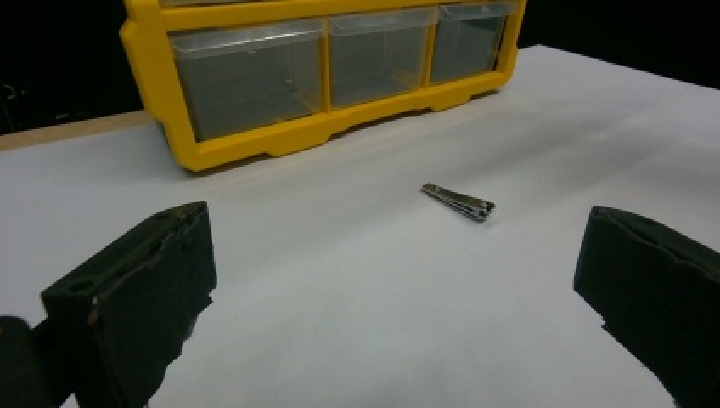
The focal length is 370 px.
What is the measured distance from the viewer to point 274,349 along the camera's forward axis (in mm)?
179

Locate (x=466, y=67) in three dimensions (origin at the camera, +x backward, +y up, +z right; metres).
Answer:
(-0.419, 0.156, 0.121)

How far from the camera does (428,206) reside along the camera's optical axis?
27.3cm

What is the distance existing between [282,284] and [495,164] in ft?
0.71

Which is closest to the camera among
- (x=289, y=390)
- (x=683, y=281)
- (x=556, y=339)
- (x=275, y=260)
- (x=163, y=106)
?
(x=683, y=281)

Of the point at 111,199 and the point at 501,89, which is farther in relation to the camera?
the point at 501,89

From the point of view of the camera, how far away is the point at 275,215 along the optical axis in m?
0.26

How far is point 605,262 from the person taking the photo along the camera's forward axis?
80 millimetres

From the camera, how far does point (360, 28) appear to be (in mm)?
305

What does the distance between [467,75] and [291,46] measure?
0.23 meters

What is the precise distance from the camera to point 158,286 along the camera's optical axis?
6.9 cm

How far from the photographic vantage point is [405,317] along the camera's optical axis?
0.20 metres

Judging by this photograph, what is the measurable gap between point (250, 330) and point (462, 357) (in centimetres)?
10.6

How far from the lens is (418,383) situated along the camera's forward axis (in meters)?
0.17

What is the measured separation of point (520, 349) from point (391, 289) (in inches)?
2.83

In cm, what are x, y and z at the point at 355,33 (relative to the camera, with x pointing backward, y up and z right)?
(-30.6, 14.2, -0.4)

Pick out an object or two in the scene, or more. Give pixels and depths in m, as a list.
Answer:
- clipper (459,201): 0.266 m

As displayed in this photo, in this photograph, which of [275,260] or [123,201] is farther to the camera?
[123,201]
